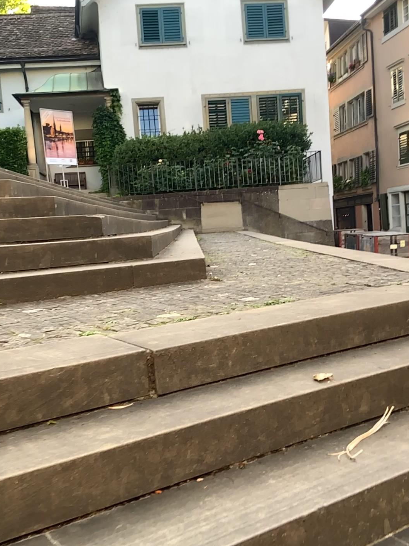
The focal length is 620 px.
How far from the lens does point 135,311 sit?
256 centimetres

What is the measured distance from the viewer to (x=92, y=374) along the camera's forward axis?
180cm

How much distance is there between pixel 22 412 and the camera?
167 centimetres

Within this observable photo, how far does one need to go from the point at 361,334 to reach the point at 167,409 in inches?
38.6

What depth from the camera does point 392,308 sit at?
250 cm

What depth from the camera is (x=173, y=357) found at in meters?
1.94

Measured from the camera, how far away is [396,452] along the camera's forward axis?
1.70m

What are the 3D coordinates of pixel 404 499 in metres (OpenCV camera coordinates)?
(0.52, 0.59, 1.60)

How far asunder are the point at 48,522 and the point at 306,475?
0.64 meters

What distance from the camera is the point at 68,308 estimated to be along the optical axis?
8.96 ft

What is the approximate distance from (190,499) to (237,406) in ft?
0.99

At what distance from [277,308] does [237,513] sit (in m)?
1.07

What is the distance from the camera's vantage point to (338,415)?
1.93 m

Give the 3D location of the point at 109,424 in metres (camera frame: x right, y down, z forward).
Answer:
(-0.25, 0.40, 1.65)

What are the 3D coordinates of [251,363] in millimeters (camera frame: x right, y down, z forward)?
(160, 308, 2098)

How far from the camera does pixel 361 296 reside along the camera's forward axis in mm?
2551
